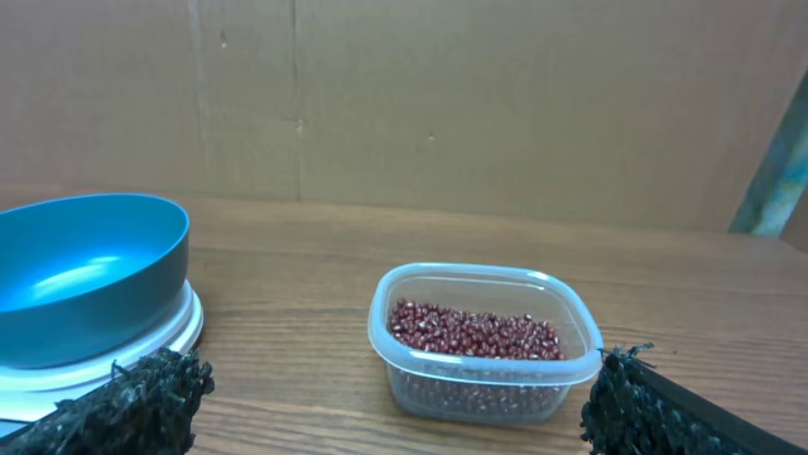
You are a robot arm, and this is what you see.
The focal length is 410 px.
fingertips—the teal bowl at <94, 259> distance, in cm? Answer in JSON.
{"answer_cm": 38.5}

